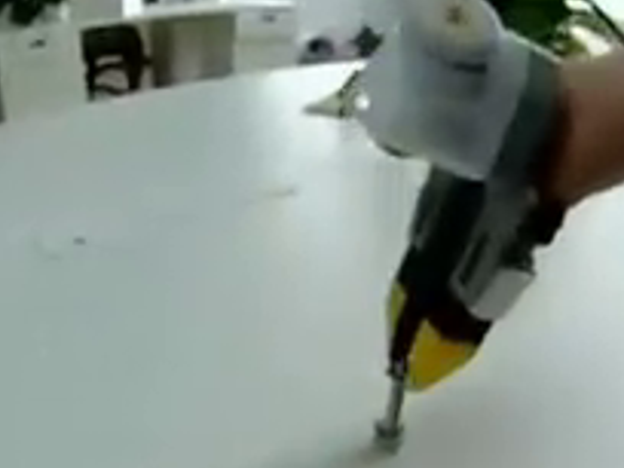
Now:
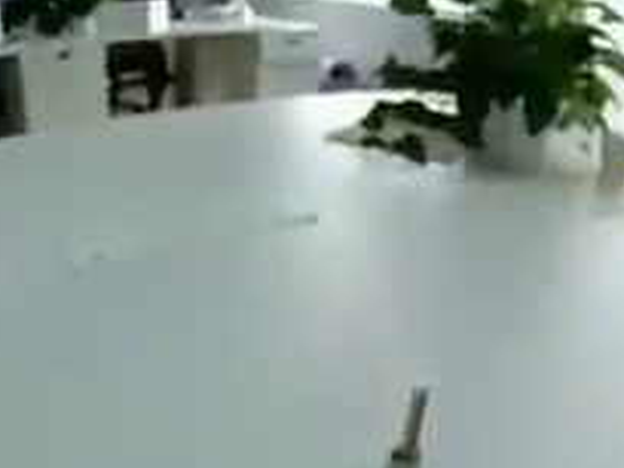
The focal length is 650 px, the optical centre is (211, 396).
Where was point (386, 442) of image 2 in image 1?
[370, 414]
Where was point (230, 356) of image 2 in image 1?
[214, 332]
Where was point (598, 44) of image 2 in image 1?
[573, 5]
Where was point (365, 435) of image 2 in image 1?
[349, 407]
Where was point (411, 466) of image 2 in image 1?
[395, 440]
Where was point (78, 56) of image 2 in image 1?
[52, 43]
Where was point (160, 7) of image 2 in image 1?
out of view
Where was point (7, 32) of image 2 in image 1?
out of view
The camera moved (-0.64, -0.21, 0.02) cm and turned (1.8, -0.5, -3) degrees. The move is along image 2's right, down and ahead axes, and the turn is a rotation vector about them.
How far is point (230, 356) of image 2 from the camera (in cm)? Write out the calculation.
Same point in image 1: (214, 332)
Lens distortion: small
Corrected for the turn = (214, 332) rotated by (-1.8, 0.5, 3) degrees = (222, 353)
Shift in x = 222 − 230 = -8 px, too small to triangulate
Depth ≈ 48.9 cm
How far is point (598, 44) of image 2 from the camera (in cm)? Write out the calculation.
Same point in image 1: (573, 5)
Lens distortion: too large to triangulate
Depth ≈ 77.4 cm
